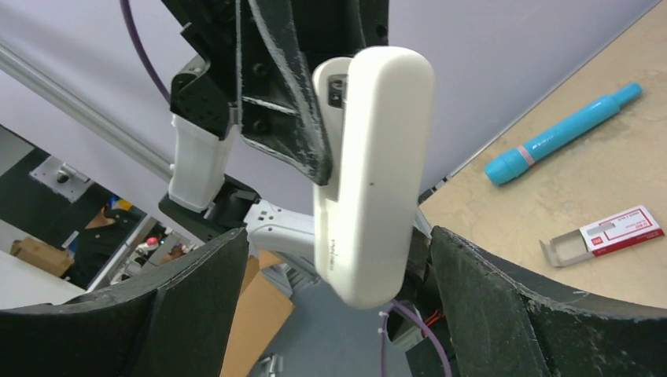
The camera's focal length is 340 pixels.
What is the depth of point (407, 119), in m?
0.12
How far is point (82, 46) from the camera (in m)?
0.58
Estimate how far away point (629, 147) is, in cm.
45.2
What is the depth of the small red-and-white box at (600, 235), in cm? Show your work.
Real span: about 3.8 cm
Edge pixels: (596, 222), (607, 253)
Span in pixels = sqrt((607 - 596)^2 + (253 - 222)^2) = 33 px
Distance = focal length * real span / span in pixels = 340 * 3.8 / 33 = 39.2 cm
